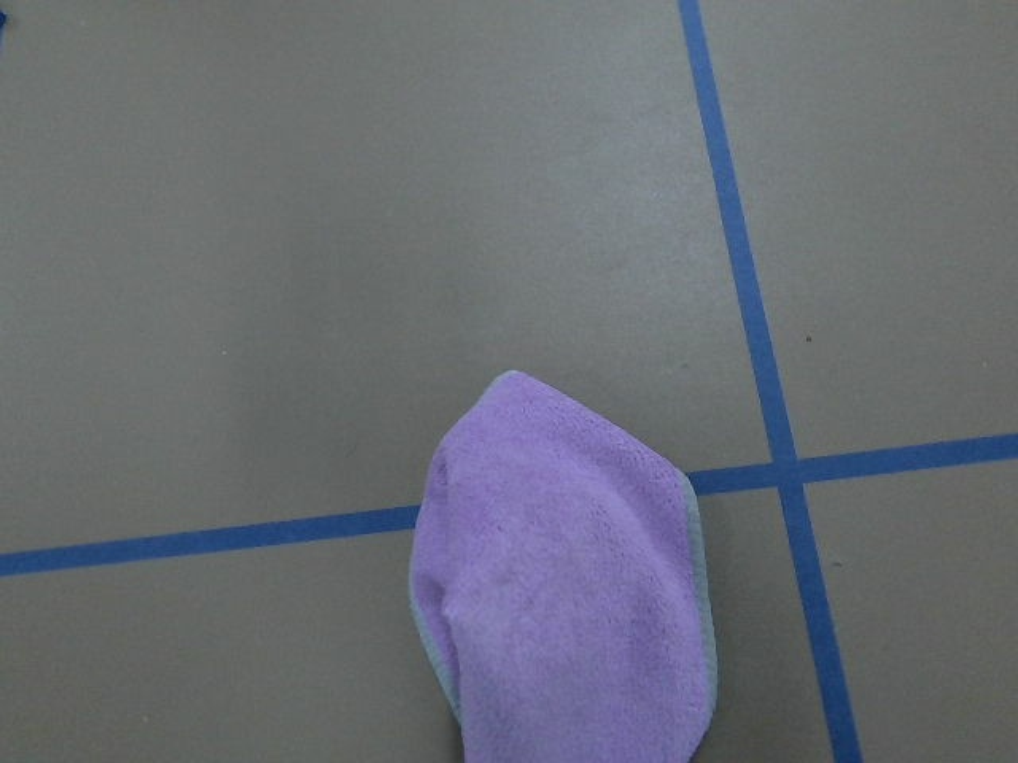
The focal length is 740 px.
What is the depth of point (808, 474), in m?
0.305
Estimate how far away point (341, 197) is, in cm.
37.4
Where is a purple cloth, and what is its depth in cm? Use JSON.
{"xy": [560, 584], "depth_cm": 24.8}
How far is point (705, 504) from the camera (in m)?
0.307
